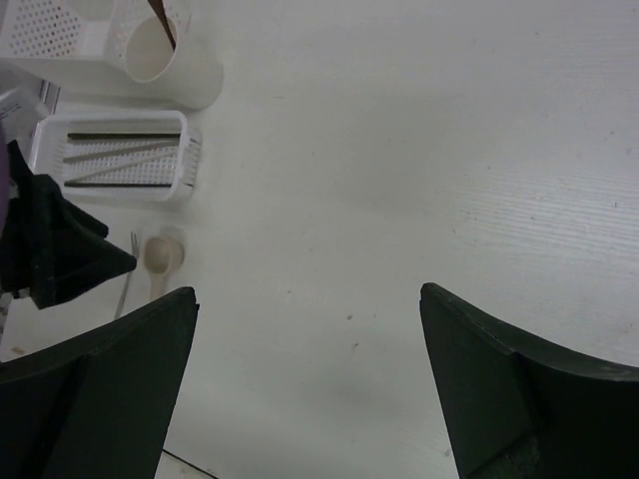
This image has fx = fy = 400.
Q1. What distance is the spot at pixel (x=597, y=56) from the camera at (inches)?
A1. 12.8 in.

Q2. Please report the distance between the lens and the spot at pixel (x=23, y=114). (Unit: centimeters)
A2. 25.0 cm.

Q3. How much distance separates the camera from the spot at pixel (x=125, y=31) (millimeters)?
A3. 428 mm.

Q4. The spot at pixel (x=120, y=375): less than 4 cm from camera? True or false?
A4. False.

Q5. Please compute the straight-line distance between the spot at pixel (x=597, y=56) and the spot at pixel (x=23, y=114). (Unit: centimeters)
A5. 43.4 cm.

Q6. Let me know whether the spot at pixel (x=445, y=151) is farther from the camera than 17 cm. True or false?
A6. True.

